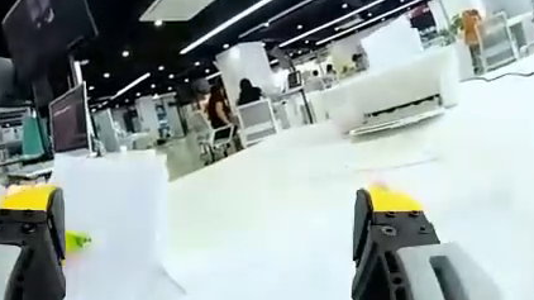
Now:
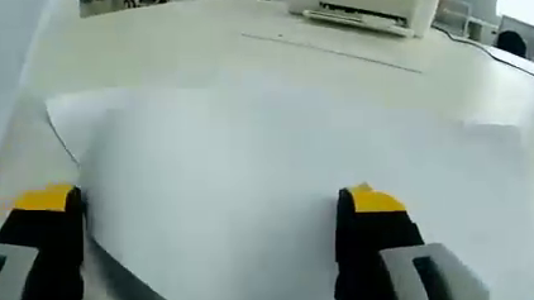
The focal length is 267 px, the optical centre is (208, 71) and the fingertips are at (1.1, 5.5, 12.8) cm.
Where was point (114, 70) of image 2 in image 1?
[210, 231]
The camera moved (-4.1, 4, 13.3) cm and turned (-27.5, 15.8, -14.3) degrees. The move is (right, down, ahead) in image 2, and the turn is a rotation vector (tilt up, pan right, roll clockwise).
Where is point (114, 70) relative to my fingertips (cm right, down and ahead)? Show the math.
In image 1: (210, 231)
Lens distortion: too large to triangulate
Depth ≈ 28.7 cm
Right of the camera ≈ -10.5 cm
Down from the camera ≈ -0.2 cm
Offset = (right, down, depth) - fingertips = (-10.5, -0.2, 28.7) - (1.1, 5.5, 12.8) = (-11.6, -5.7, 15.9) cm
Would closing now pinch that exact spot? no
